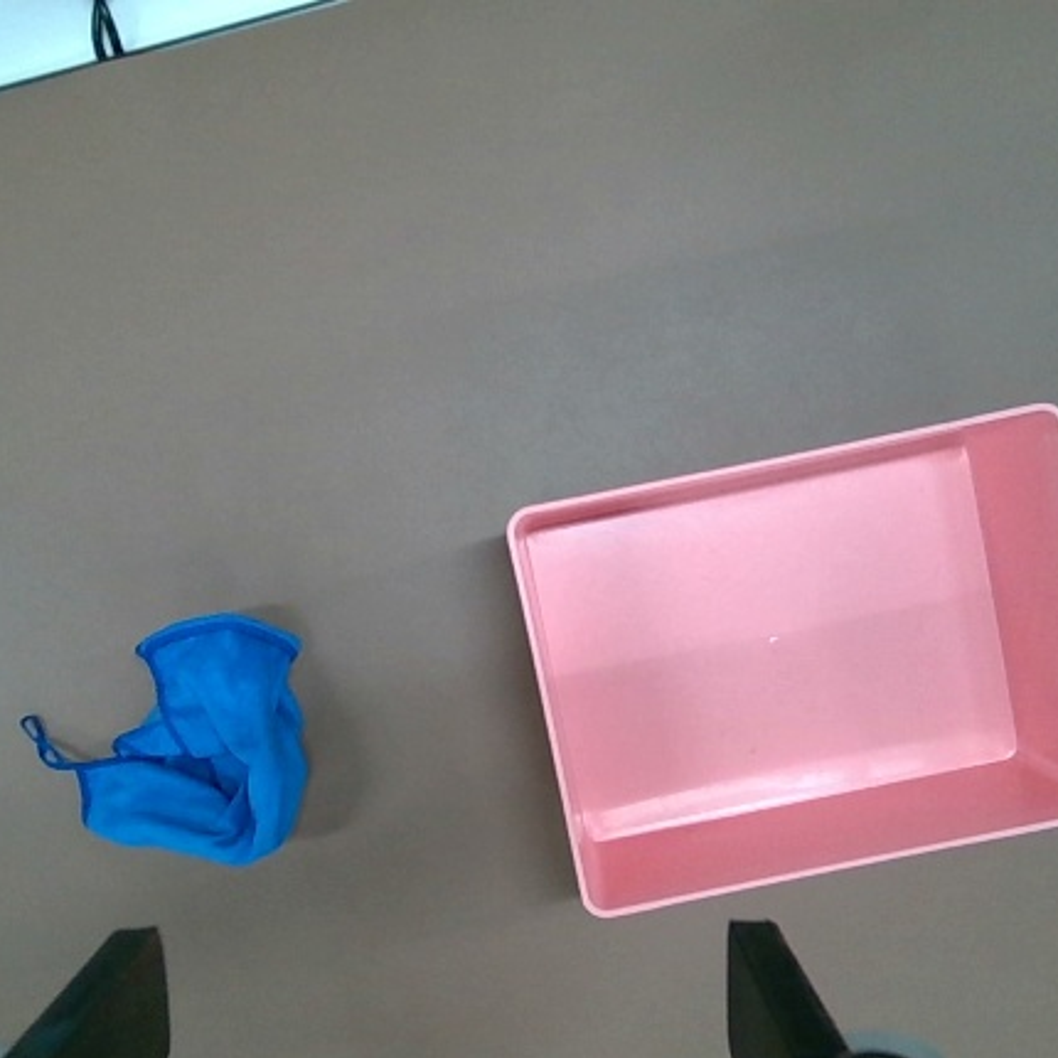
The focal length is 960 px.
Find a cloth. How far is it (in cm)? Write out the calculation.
Location: (205, 781)
Edges: (86, 824), (291, 692)
Span in pixels = √((291 - 86)² + (824 - 692)²) = 244 px
Physical span ≈ 16.4 cm
Distance from the camera = focal length × physical span / span in pixels = 960 × 16.4 / 244 = 64.5 cm
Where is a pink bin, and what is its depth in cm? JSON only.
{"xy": [818, 663], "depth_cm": 63.6}
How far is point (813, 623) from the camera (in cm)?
63.4
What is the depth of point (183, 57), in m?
0.616
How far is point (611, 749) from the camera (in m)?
0.642
